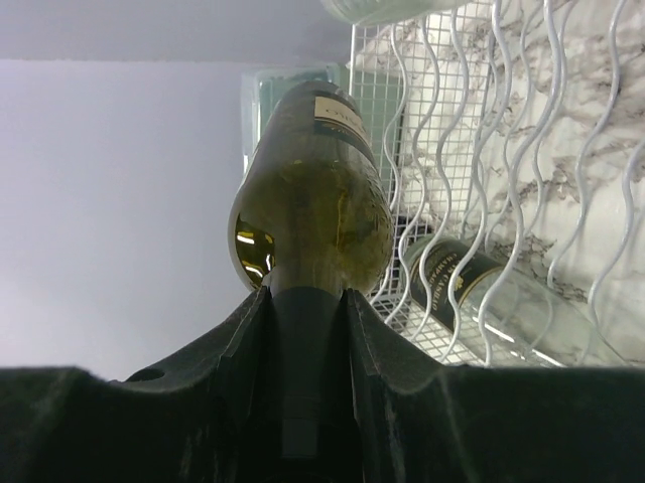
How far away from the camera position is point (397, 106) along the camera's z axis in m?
0.562

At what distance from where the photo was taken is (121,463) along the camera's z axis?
0.039 meters

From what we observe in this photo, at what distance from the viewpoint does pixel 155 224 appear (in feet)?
2.541

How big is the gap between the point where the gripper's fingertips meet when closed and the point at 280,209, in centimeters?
3.4

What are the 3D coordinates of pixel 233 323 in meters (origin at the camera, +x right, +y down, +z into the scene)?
(-0.025, 0.021, 0.106)

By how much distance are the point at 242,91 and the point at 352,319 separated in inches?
23.89

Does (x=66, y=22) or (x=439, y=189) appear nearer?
(x=439, y=189)

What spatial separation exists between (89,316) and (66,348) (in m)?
0.077

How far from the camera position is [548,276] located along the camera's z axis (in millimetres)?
330

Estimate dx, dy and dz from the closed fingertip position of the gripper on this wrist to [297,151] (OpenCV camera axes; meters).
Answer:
(-0.005, -0.057, 0.011)

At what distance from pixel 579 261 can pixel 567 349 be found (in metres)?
0.076

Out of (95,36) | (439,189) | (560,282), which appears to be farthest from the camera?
(95,36)

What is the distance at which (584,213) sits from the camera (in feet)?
1.022

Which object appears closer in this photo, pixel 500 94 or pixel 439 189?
pixel 500 94

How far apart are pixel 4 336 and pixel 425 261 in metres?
0.796

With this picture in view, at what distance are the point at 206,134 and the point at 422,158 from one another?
449 mm

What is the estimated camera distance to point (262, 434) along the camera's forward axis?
8.9cm

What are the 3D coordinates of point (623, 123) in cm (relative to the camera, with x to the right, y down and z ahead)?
(21.2, -8.6, 27.8)

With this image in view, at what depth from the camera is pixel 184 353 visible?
8.6cm

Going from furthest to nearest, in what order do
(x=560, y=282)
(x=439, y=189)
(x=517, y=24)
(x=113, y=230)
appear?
(x=113, y=230)
(x=439, y=189)
(x=517, y=24)
(x=560, y=282)

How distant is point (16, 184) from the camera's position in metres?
0.703

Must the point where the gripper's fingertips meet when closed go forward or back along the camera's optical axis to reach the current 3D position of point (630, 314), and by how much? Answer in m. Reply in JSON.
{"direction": "forward", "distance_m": 0.135}

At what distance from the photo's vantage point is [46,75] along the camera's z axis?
0.688 meters

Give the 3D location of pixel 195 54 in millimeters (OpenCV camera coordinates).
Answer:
(-241, -350, 722)

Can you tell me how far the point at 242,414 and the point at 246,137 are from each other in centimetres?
61.0

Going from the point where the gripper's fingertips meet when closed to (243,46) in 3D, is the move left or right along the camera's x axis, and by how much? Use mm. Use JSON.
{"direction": "left", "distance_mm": 140}

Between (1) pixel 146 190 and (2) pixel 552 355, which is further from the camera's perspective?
(1) pixel 146 190
